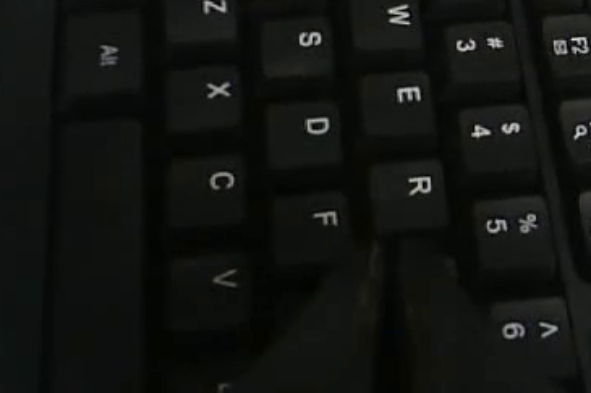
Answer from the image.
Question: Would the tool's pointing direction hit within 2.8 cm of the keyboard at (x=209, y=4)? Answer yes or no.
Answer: no

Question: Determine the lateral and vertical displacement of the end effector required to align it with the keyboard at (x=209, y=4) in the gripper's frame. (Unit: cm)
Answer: left by 3.6 cm; up by 3.7 cm

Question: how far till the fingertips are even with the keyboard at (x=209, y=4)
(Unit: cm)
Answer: approximately 6.3 cm

